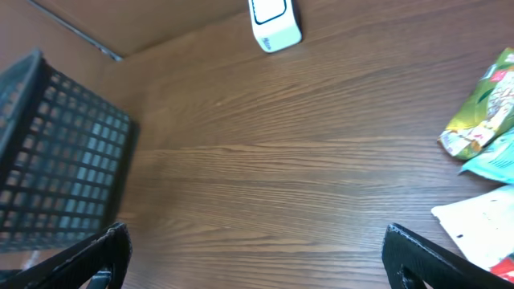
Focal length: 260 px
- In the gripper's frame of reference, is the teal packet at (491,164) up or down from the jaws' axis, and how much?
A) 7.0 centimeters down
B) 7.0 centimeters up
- A
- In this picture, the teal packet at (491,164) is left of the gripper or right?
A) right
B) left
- A
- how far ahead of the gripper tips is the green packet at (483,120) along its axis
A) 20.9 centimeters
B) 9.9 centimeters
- A
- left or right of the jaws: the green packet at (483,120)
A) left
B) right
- B
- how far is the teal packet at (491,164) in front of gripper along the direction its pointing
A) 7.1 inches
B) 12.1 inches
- A
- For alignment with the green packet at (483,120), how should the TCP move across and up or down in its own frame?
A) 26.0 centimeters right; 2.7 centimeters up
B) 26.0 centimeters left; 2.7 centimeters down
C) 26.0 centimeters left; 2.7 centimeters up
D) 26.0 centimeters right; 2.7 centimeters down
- D
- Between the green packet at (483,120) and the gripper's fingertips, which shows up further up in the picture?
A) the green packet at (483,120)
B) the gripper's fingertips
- A
